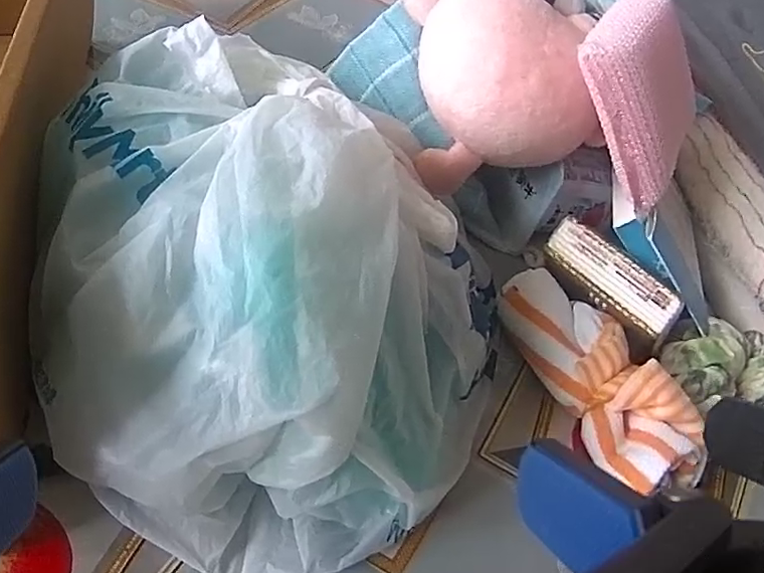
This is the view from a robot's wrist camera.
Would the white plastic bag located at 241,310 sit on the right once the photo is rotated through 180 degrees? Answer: yes
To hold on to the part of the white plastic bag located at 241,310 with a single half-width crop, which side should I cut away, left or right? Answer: right
